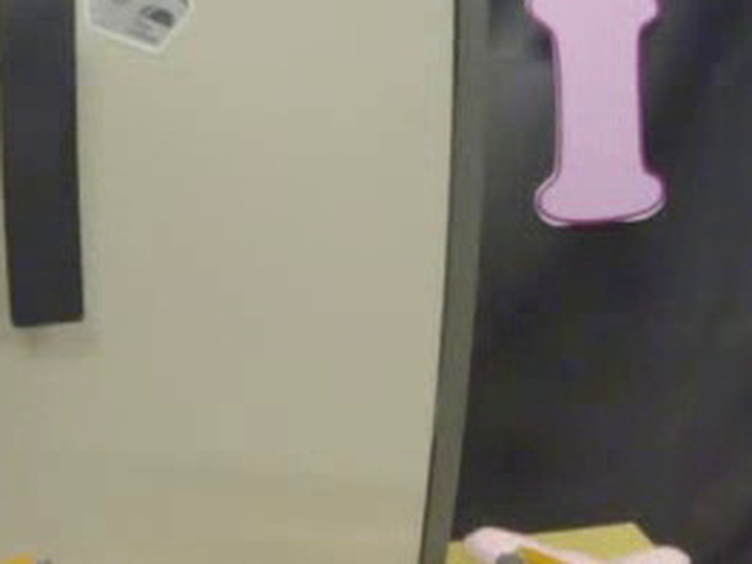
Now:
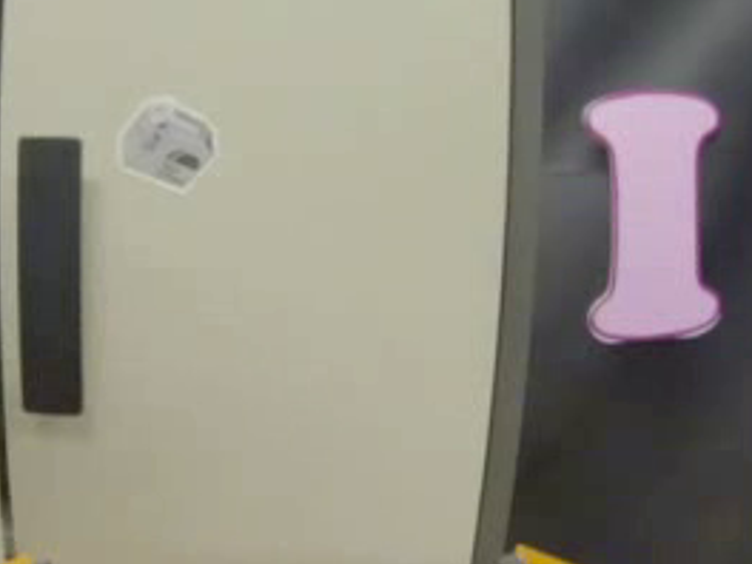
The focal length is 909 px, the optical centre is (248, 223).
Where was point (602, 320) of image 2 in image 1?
[549, 202]
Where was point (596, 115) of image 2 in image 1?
[539, 3]
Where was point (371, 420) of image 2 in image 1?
[337, 280]
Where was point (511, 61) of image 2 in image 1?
out of view
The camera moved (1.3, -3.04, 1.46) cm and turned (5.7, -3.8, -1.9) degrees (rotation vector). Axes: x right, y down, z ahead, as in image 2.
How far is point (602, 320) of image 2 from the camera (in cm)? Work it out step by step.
Same point in image 1: (549, 202)
Lens distortion: too large to triangulate
Depth ≈ 92.8 cm
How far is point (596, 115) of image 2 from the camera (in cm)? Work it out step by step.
Same point in image 1: (539, 3)
Lens distortion: too large to triangulate
Depth ≈ 92.0 cm
